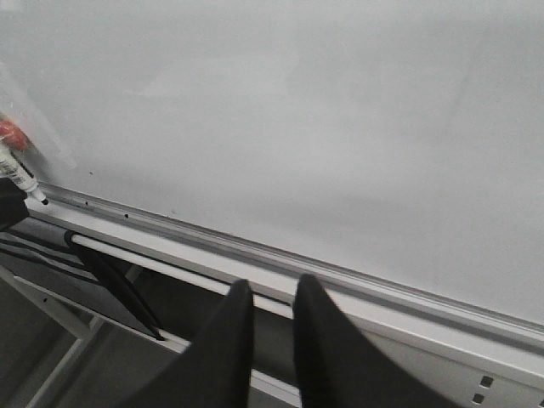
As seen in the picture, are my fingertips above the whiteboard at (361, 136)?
No.

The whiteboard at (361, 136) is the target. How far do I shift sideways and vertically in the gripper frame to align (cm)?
Go 3.9 centimetres right and 3.0 centimetres up.

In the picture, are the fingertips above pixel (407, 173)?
No.

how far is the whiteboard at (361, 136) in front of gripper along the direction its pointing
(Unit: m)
Looks like 0.085 metres.

